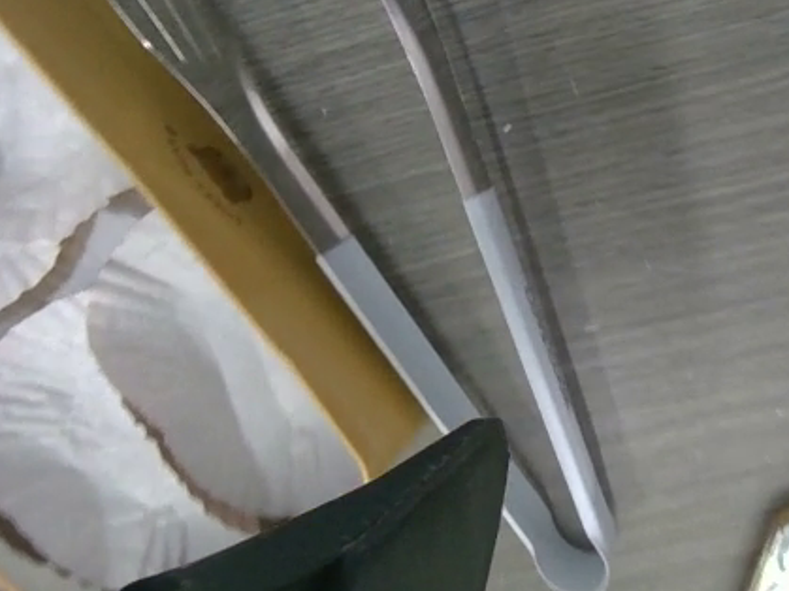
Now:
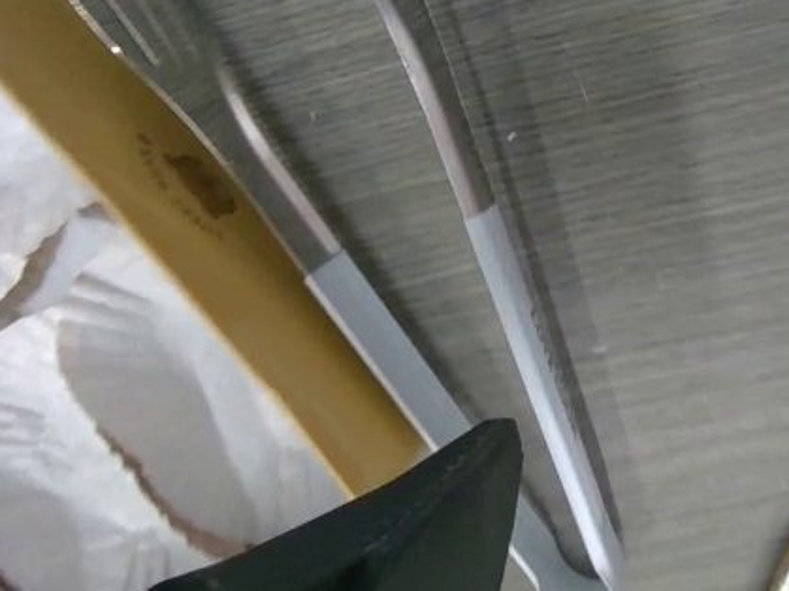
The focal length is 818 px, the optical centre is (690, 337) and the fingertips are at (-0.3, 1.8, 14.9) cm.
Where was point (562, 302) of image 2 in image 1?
[556, 284]
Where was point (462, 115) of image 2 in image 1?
[461, 109]
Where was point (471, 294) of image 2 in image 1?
[471, 277]
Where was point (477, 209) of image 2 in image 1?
[474, 192]
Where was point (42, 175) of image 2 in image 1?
[75, 170]
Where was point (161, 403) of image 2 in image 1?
[182, 381]
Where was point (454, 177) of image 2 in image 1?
[455, 166]
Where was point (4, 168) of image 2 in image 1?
[42, 163]
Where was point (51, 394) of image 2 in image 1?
[80, 375]
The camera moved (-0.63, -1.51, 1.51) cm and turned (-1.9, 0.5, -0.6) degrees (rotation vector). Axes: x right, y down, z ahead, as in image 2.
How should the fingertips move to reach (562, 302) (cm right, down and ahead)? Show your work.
Same point in image 1: (556, 284)
Lens distortion: small
Without the rotation = (556, 284) rotated by (1.9, -0.5, 0.6) degrees = (549, 255)
Parallax in y = 255 - 302 = -47 px
Pixels from centre = 255 - 337 = -82 px
Depth = (focal length * move down - pixels from centre * move ahead) / parallax = (818 * (-1.51) - (-82) * 1.51) / (-47) = (-1235.18 - (-123.82)) / (-47) = -1111.36 / (-47) = 23.6 cm
Right of the camera = (x - centre x) * depth / focal length = (562 - 690) * 23.6 / 818 = -3.7 cm
Down from the camera = (y - centre y) * depth / focal length = (302 - 337) * 23.6 / 818 = -1.0 cm
From the fingertips = (right, down, depth) - fingertips = (-3.7, -1.0, 23.6) - (-0.3, 1.8, 14.9) = (-3.4, -2.8, 8.7) cm
Is that point where the fingertips would close? no
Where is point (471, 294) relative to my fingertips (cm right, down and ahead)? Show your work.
Same point in image 1: (471, 277)
Lens distortion: small
Without the rotation = (471, 277) rotated by (1.9, -0.5, 0.6) degrees = (463, 247)
Parallax in y = 247 - 294 = -47 px
Pixels from centre = 247 - 337 = -90 px
Depth = (focal length * move down - pixels from centre * move ahead) / parallax = (818 * (-1.51) - (-90) * 1.51) / (-47) = (-1235.18 - (-135.9)) / (-47) = -1099.28 / (-47) = 23.4 cm
Right of the camera = (x - centre x) * depth / focal length = (471 - 690) * 23.4 / 818 = -6.3 cm
Down from the camera = (y - centre y) * depth / focal length = (294 - 337) * 23.4 / 818 = -1.2 cm
From the fingertips = (right, down, depth) - fingertips = (-6.3, -1.2, 23.4) - (-0.3, 1.8, 14.9) = (-6.0, -3.0, 8.5) cm
Is that point where the fingertips would close? no
